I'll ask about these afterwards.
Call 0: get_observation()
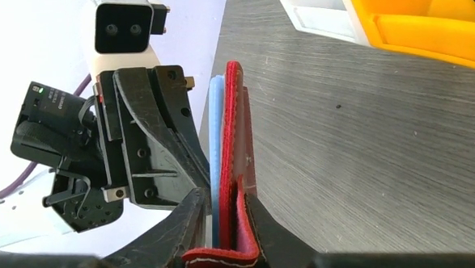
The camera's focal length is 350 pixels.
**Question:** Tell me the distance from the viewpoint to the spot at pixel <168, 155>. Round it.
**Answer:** 0.22 m

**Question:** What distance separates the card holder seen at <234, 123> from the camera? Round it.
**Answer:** 0.13 m

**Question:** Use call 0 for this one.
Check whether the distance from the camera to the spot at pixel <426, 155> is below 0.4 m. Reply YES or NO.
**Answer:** YES

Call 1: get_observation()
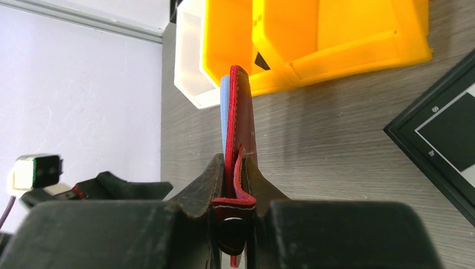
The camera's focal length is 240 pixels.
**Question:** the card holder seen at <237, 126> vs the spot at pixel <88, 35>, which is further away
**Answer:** the spot at pixel <88, 35>

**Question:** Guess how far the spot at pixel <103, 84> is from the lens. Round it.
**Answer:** 0.76 m

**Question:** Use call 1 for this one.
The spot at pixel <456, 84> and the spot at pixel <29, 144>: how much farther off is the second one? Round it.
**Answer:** 0.50 m

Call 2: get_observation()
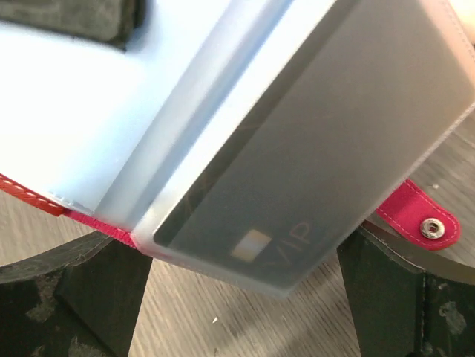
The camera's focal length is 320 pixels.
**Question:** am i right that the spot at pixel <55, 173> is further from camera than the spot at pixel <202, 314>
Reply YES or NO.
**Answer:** NO

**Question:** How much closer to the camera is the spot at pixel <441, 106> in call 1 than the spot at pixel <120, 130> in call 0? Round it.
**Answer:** 0.10 m

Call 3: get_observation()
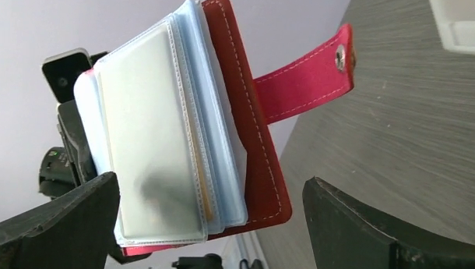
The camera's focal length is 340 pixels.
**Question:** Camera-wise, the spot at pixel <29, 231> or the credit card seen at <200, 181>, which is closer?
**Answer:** the spot at pixel <29, 231>

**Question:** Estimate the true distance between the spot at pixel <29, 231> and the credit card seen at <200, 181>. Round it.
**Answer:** 0.07 m

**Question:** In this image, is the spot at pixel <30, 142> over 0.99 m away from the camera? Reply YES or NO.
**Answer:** NO

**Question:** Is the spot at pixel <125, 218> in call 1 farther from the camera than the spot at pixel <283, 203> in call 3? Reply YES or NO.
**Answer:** NO

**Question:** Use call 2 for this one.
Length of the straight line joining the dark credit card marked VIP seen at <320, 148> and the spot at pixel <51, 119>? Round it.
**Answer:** 0.06 m

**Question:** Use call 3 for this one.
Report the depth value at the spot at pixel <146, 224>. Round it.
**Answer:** 0.15 m

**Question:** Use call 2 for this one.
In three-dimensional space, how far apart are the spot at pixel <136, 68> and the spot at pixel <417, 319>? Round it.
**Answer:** 0.09 m

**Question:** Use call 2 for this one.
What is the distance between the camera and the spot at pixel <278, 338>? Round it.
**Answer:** 0.15 m

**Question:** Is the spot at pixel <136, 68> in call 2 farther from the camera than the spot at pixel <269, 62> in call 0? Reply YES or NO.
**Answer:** NO

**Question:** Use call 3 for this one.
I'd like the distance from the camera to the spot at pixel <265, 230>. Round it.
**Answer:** 0.65 m

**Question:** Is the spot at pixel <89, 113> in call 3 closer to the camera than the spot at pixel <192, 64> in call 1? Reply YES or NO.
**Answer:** YES

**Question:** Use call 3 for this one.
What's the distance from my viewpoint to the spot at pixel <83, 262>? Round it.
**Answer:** 0.11 m

